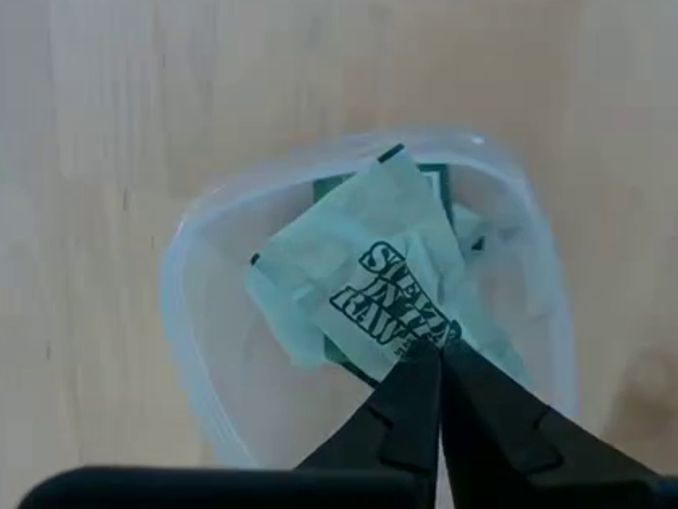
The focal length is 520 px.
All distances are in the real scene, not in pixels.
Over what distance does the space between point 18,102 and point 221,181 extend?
62 millimetres

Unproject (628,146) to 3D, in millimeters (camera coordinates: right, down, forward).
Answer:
(81, -30, 142)

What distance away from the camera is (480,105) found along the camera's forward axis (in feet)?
0.470

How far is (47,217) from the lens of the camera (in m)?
0.167

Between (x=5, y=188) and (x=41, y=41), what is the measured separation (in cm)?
4.6

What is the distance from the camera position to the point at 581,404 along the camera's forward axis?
16.7 cm

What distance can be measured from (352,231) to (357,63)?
0.059m

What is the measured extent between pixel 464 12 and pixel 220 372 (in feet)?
0.435

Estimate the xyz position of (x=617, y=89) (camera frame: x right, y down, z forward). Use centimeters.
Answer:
(7.6, -4.5, 13.8)

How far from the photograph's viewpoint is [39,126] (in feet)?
0.521

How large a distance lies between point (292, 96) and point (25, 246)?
98mm

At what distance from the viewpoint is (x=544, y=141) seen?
144 millimetres

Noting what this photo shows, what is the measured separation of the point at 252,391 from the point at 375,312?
0.282ft

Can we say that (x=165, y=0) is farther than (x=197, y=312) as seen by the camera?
No

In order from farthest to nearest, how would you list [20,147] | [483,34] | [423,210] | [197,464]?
[197,464]
[20,147]
[483,34]
[423,210]

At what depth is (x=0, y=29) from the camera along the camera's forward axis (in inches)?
5.98

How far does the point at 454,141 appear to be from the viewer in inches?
5.75

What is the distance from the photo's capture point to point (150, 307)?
6.80 inches

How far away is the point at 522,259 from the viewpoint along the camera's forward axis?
154 millimetres

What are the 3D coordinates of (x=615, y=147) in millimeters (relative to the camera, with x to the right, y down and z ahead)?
(78, -30, 142)

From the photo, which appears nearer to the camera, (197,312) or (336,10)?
(336,10)

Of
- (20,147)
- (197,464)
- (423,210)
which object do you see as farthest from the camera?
(197,464)
